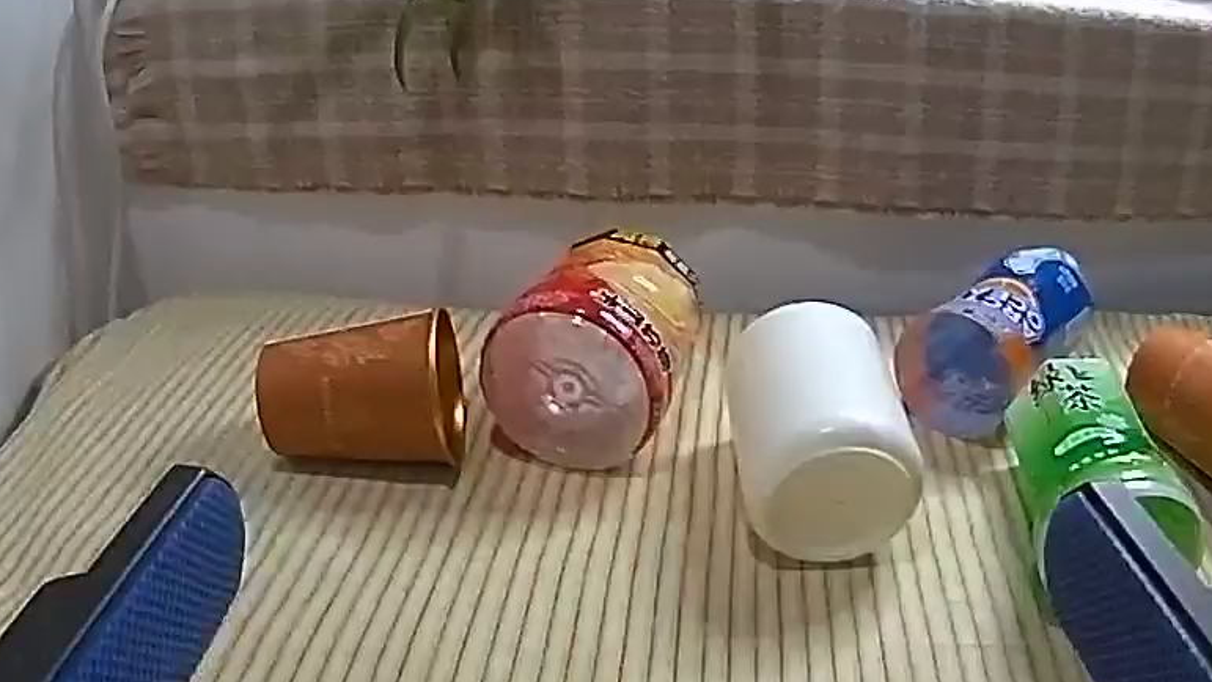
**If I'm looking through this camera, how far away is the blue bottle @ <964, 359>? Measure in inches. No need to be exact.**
Estimated at 17in.

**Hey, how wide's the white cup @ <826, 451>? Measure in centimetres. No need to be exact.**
Looks like 7cm.

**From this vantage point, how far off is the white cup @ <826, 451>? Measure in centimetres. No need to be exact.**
33cm or so.

